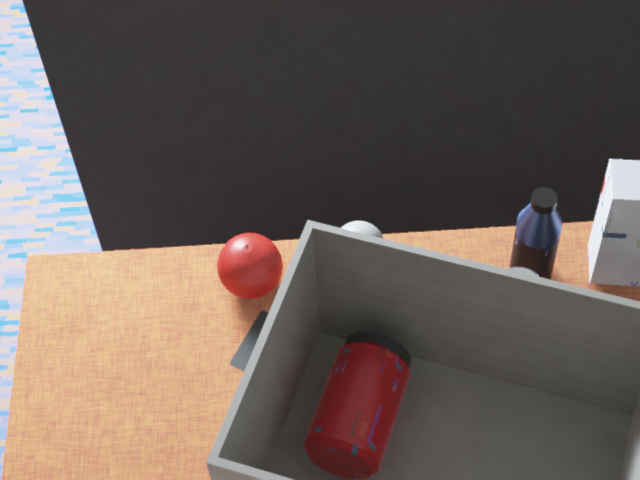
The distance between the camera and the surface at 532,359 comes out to 4.5 ft.
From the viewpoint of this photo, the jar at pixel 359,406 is 4.3 ft away.
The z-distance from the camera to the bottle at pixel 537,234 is 4.6 ft.
